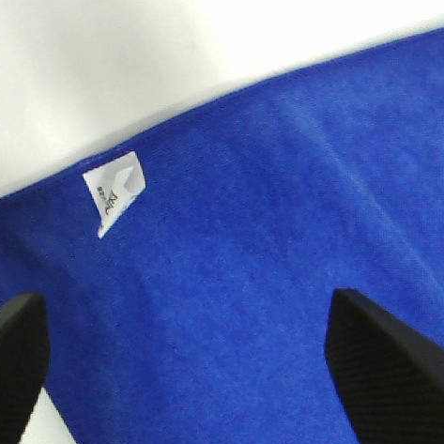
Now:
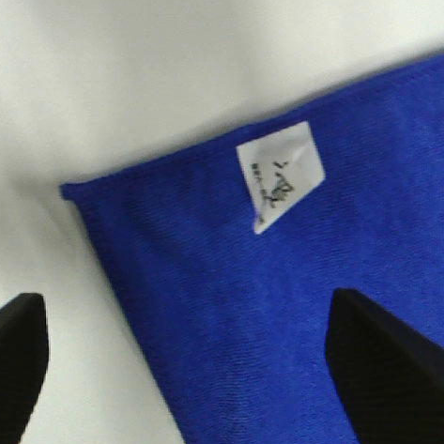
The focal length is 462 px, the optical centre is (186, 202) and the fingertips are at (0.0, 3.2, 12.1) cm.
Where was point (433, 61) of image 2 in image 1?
[220, 100]
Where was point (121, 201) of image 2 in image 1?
out of view
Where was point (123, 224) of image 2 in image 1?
out of view
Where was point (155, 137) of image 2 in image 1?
[17, 174]
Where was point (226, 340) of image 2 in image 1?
[95, 335]
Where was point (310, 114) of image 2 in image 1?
[135, 145]
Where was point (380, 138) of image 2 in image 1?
[192, 159]
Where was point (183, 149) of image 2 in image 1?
[40, 181]
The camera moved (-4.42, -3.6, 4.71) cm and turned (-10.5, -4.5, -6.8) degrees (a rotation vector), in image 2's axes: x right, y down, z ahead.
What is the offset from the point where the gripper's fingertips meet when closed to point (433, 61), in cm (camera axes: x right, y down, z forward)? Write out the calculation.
Match in image 1: (220, 100)
Lens distortion: small
With the camera's turn undone = (220, 100) rotated by (10.5, 4.5, 6.8) degrees = (278, 12)
Shift in x = 278 − 433 = -155 px
Pixels from centre = 278 − 186 = 92 px
Depth = (focal length × move right − pixels from centre × move ahead) ÷ shift = (462 × (-4.42) − 92 × 4.71) ÷ (-155) = (-2042.04 − 433.32) ÷ (-155) = -2475.36 ÷ (-155) = 16.0 cm
Right of the camera = (x − centre x) × depth ÷ focal length = (433 − 186) × 16.0 ÷ 462 = 8.6 cm
Down from the camera = (y − centre y) × depth ÷ focal length = (61 − 202) × 16.0 ÷ 462 = -4.9 cm
From the fingertips = (right, down, depth) − fingertips = (8.6, -4.9, 16.0) − (0.0, 3.2, 12.1) = (8.6, -8.1, 3.9) cm
Between the fingers? no
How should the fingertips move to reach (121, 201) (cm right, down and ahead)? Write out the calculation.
Match in image 1: out of view, so can't triangulate
Depth by eye ≈ 15.8 cm
Right of the camera = (x − centre x) × depth ÷ focal length = (121 − 186) × 15.8 ÷ 462 = -2.2 cm
Down from the camera = (y − centre y) × depth ÷ focal length = (201 − 202) × 15.8 ÷ 462 = 0.0 cm
From the fingertips = (right, down, depth) − fingertips = (-2.2, 0.0, 15.8) − (0.0, 3.2, 12.1) = (-2.2, -3.2, 3.7) cm
Between the fingers? no
